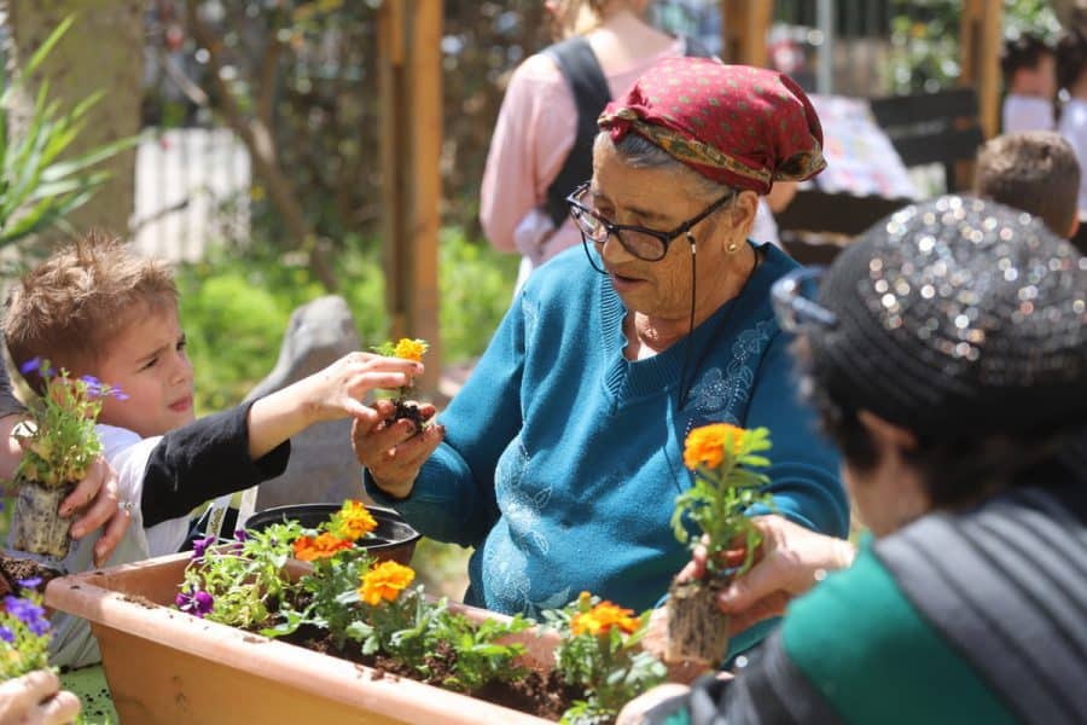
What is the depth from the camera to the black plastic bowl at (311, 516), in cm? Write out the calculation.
Edge pixels: (252, 516), (414, 552)
Actual size parallel to the image plane ≈ 30.0 cm
Apparent size = √((414 - 252)² + (552 - 516)²) = 166 px
Focal length ≈ 1530 px
Depth = focal length · actual size / apparent size = 1530 · 30.0 / 166 = 276.5 cm
